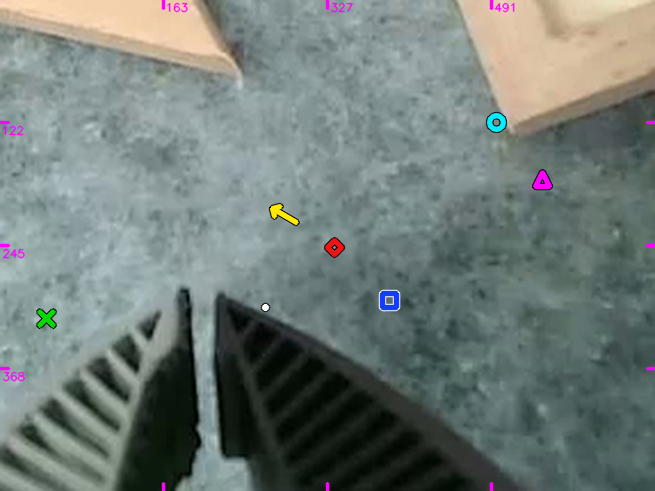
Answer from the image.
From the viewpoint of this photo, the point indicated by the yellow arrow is 16cm away.
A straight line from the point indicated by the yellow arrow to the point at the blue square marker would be 2cm long.
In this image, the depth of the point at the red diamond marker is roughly 15cm.
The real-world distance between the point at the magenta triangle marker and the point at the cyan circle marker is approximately 1cm.
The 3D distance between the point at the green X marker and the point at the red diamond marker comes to 5cm.
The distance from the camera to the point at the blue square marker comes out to 15cm.
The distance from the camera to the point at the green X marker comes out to 16cm.
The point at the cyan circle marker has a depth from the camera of 15cm.
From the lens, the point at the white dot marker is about 15cm away.
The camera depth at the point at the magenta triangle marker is 15cm.
